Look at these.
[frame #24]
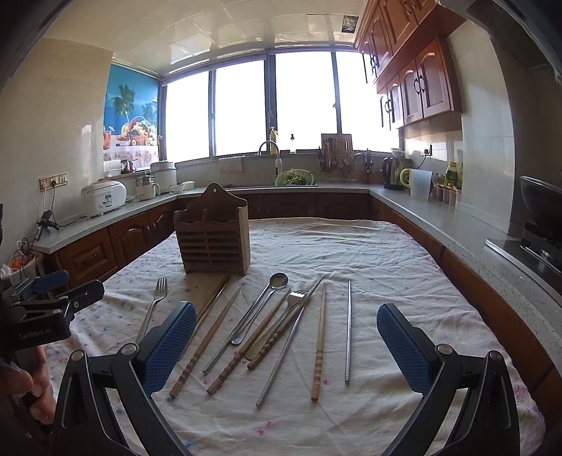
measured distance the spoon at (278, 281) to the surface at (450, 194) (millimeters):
1004
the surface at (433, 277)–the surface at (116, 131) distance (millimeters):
2382
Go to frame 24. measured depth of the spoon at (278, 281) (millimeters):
388
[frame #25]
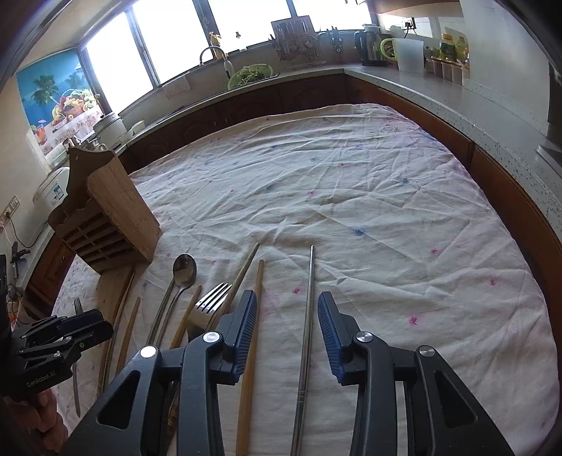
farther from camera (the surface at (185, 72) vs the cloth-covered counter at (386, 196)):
surface at (185, 72)
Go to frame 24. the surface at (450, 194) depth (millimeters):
844
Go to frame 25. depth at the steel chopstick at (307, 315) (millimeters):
154
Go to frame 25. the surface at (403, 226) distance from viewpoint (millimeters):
182
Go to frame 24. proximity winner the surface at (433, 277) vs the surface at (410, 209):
surface at (433, 277)
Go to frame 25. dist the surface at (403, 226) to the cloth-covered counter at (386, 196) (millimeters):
47
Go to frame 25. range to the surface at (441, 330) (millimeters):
114
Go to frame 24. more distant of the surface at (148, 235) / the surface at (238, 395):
surface at (148, 235)
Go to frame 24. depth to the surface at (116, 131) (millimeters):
1347
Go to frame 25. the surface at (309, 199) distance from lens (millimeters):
240
